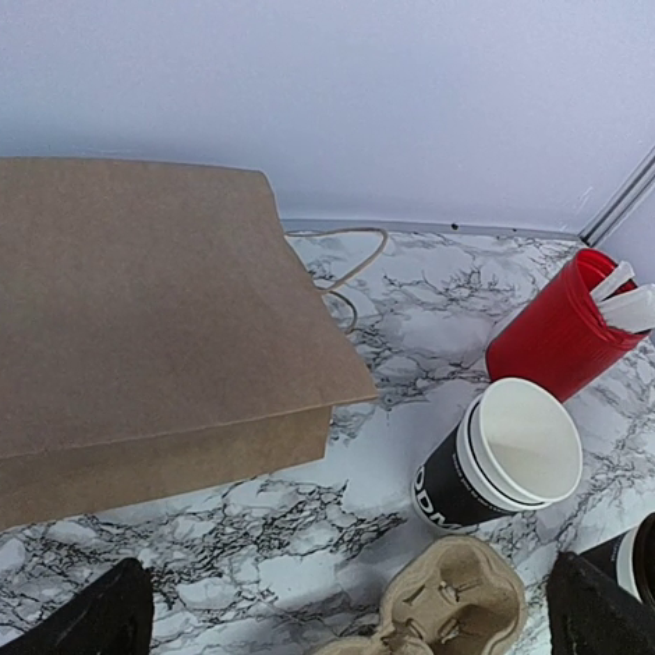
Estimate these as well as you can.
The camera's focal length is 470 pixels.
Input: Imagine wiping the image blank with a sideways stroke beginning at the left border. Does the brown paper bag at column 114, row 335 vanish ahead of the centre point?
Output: yes
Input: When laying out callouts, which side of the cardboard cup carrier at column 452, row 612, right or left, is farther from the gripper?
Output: right
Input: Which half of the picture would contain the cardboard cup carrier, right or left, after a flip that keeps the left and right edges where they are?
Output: right
